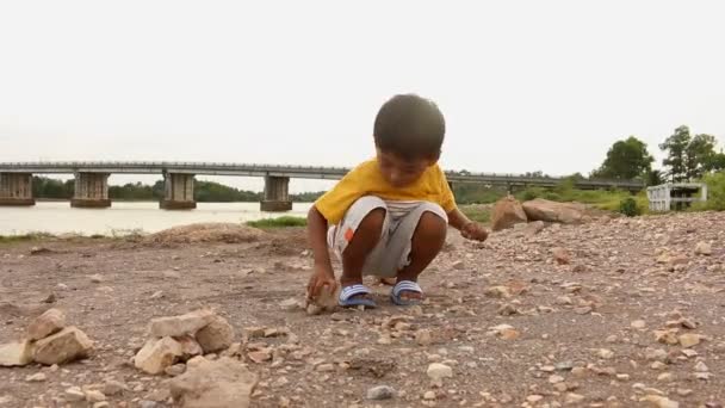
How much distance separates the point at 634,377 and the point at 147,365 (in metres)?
1.81

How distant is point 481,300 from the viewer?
377 centimetres

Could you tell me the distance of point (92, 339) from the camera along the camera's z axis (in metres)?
2.85

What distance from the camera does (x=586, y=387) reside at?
2.09 metres

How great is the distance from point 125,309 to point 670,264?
4.15 meters

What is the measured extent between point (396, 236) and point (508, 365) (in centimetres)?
139

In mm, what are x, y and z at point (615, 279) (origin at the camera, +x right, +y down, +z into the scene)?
(1884, 563, 4504)

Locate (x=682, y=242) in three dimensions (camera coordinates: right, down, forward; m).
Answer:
(3.17, 0.38, 5.99)

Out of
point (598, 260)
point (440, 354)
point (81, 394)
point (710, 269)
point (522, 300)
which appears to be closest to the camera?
point (81, 394)

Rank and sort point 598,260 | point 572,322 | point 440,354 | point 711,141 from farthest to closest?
point 711,141 > point 598,260 > point 572,322 > point 440,354

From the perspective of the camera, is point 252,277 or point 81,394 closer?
point 81,394

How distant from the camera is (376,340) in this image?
9.00 ft

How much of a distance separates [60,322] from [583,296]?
2895mm

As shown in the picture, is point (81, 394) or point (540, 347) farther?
point (540, 347)

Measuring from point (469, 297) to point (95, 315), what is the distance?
225 cm

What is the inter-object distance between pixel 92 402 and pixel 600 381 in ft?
5.76

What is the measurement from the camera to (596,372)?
7.25 ft

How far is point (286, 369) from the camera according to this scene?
7.70 feet

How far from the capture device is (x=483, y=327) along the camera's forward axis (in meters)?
2.96

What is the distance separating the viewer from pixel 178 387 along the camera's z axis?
6.37ft

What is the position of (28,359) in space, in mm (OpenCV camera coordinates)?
(-1363, 634, 2469)

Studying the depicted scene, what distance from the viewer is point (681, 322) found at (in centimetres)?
282
